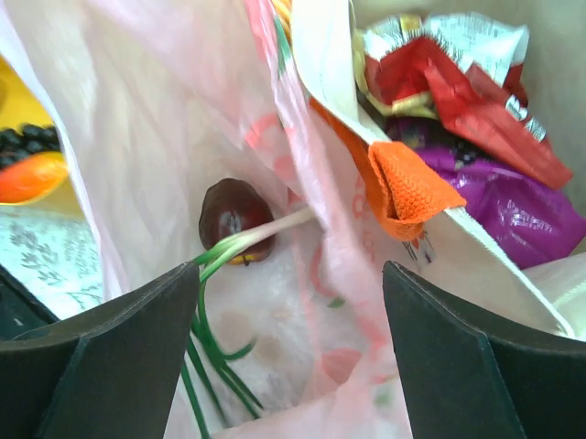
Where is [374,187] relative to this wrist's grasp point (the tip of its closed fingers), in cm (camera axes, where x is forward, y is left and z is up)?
(0.8, -3.7, 3.5)

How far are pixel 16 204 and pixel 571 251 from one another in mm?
434

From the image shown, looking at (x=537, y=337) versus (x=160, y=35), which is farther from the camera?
(x=160, y=35)

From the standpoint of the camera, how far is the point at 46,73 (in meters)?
0.179

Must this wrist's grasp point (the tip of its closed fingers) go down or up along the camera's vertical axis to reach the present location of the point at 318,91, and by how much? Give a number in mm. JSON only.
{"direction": "up", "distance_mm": 81}

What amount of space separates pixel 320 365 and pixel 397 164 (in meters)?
0.267

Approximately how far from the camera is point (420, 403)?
0.104 meters

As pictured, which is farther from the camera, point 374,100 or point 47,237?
point 47,237

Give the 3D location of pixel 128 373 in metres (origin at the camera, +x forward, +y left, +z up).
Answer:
(0.086, 0.040, -0.036)

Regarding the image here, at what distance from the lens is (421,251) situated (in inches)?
9.65

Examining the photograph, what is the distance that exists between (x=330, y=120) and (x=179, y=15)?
13.7cm

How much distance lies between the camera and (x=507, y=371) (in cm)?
6.2

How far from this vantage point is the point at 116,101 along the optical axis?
22.9 cm

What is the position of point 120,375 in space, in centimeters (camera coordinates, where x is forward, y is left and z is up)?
(8.2, 4.0, -3.5)

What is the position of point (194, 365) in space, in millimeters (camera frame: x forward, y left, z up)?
(359, 99, -143)

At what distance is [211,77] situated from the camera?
0.264m

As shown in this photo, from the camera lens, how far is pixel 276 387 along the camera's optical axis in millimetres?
350

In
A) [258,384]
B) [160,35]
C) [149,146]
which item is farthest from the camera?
[258,384]

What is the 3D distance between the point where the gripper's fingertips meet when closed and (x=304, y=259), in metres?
0.228

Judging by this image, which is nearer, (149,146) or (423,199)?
(423,199)

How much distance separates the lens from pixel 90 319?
0.278 ft

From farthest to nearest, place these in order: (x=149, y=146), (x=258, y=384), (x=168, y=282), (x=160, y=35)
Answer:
(x=258, y=384), (x=149, y=146), (x=160, y=35), (x=168, y=282)

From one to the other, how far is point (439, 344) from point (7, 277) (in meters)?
0.497

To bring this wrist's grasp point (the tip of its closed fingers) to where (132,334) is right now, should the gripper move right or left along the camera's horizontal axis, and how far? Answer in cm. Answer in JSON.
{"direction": "left", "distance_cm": 3.8}

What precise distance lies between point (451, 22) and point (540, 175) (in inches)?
6.47

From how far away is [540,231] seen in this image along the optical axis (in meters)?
0.247

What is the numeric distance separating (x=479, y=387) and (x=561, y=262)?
0.568 ft
